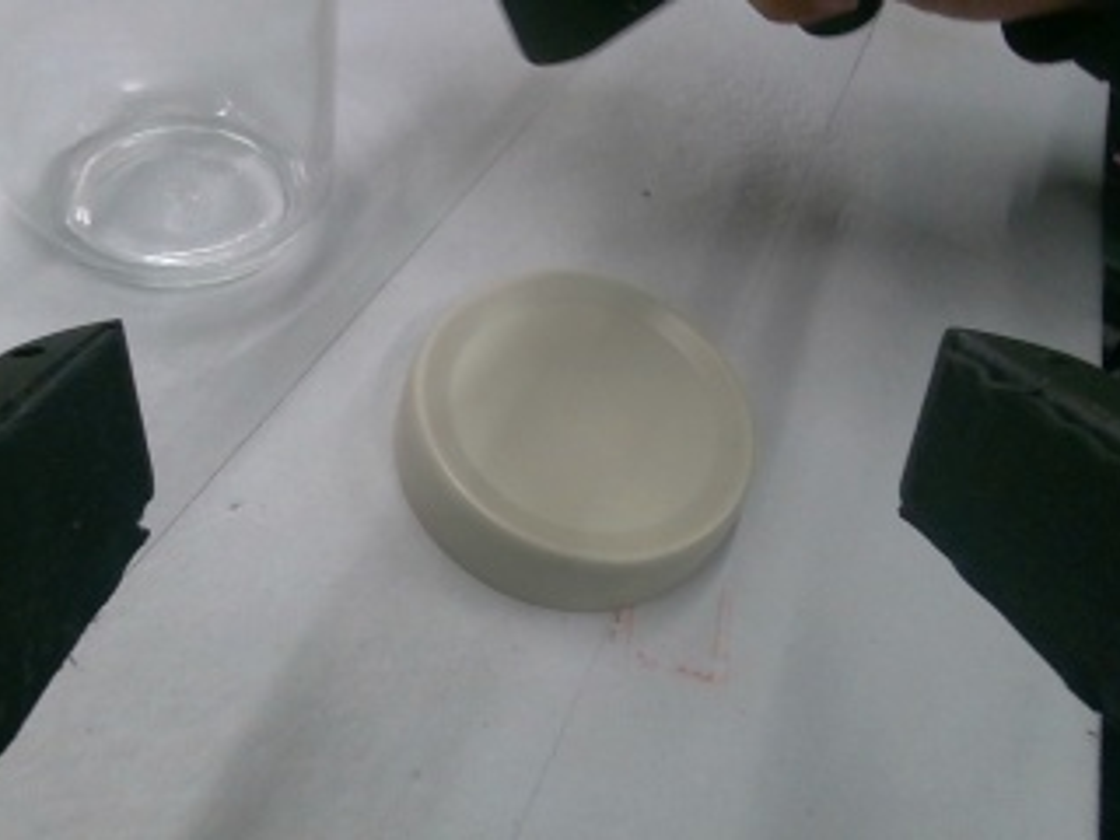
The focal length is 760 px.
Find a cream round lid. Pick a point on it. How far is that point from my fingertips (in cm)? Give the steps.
Where the fingertips would meet: at (513, 387), depth: about 10.8 cm
Cream round lid: at (575, 435), depth: about 17.0 cm
Forward = object depth - fingertip depth = 17.0 - 10.8 = 6.2 cm
Right of the fingertips: about 1.7 cm
Down from the fingertips: about 0.8 cm
Distance = sqrt(forward^2 + right^2 + down^2) = sqrt(6.2^2 + 1.7^2 + 0.8^2) = 6.5 cm
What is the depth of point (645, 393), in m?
0.180
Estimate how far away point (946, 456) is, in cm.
8.0
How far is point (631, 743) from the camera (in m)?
0.154
